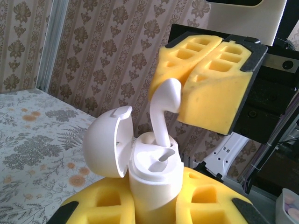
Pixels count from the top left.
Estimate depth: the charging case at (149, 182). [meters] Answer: 0.061
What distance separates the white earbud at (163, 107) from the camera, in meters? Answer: 0.081
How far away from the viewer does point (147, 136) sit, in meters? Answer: 0.086
